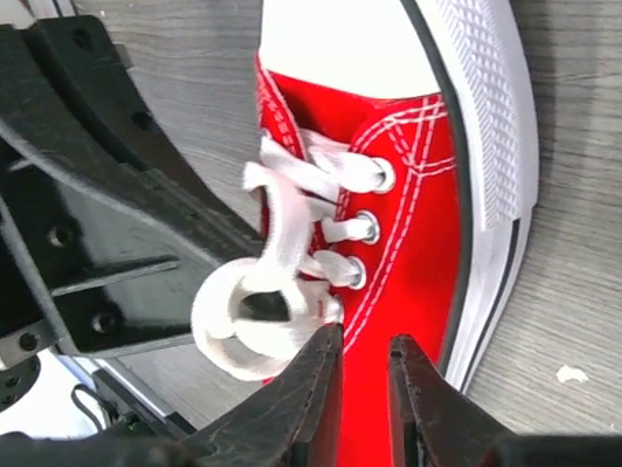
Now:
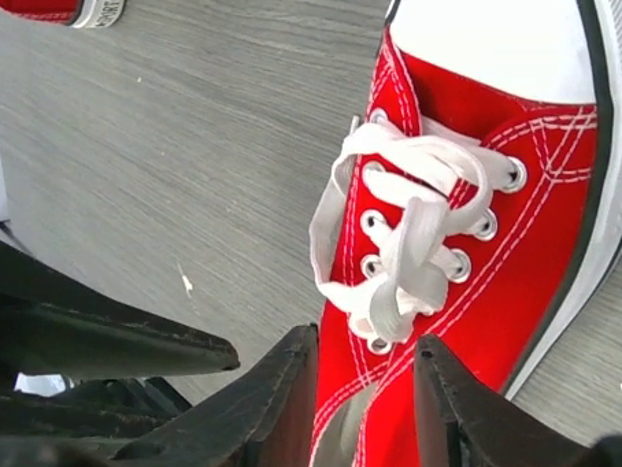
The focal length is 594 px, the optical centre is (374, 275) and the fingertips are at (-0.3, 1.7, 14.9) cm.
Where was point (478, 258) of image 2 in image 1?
[370, 262]
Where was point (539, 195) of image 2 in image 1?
[409, 191]
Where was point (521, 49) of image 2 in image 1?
[361, 50]
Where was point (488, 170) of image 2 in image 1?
[357, 174]
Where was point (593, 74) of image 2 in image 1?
[430, 63]
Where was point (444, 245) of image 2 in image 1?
[339, 254]
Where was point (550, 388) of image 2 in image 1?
[495, 385]
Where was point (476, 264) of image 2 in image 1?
[369, 269]
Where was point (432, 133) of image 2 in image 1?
[312, 144]
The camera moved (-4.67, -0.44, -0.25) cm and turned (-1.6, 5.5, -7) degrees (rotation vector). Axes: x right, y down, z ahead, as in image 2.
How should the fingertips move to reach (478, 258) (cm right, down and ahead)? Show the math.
Match in image 1: (370, 262)
Lens distortion: small
With the camera's turn undone = (370, 262) rotated by (1.6, -5.5, 7) degrees = (316, 241)
Parallax in x = 316 - 478 = -162 px
Pixels from centre = 316 - 374 = -58 px
Depth = (focal length * move right - pixels from centre * move ahead) / parallax = (594 * (-4.67) - (-58) * (-0.25)) / (-162) = (-2773.98 - 14.5) / (-162) = -2788.48 / (-162) = 17.2 cm
Right of the camera = (x - centre x) * depth / focal length = (478 - 374) * 17.2 / 594 = 3.0 cm
Down from the camera = (y - centre y) * depth / focal length = (258 - 275) * 17.2 / 594 = -0.5 cm
From the fingertips = (right, down, depth) - fingertips = (3.0, -0.5, 17.2) - (-0.3, 1.7, 14.9) = (3.3, -2.2, 2.3) cm
Is that point where the fingertips would close? no
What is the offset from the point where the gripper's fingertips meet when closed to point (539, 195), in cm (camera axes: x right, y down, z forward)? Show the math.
Match in image 1: (409, 191)
Lens distortion: small
With the camera's turn undone = (409, 191) rotated by (1.6, -5.5, 7) degrees = (363, 176)
Parallax in x = 363 - 539 = -176 px
Pixels from centre = 363 - 374 = -11 px
Depth = (focal length * move right - pixels from centre * move ahead) / parallax = (594 * (-4.67) - (-11) * (-0.25)) / (-176) = (-2773.98 - 2.75) / (-176) = -2776.73 / (-176) = 15.8 cm
Right of the camera = (x - centre x) * depth / focal length = (539 - 374) * 15.8 / 594 = 4.4 cm
Down from the camera = (y - centre y) * depth / focal length = (195 - 275) * 15.8 / 594 = -2.1 cm
From the fingertips = (right, down, depth) - fingertips = (4.4, -2.1, 15.8) - (-0.3, 1.7, 14.9) = (4.7, -3.8, 0.9) cm
Is that point where the fingertips would close? no
